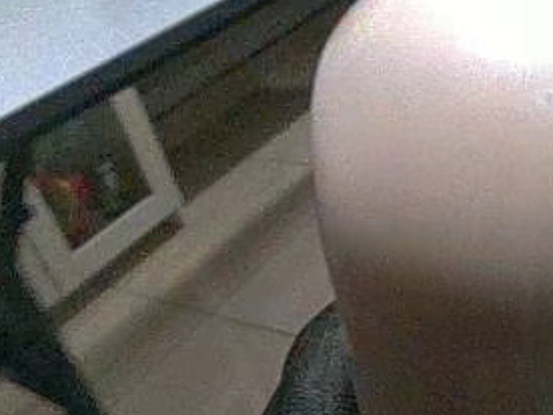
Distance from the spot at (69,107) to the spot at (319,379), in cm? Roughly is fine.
51 cm

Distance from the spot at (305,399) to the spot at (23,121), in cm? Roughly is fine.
50 cm

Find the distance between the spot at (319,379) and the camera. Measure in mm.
70 mm

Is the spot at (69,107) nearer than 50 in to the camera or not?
Yes

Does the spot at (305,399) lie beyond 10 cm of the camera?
No

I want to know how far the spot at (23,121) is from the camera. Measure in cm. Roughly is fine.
54 cm

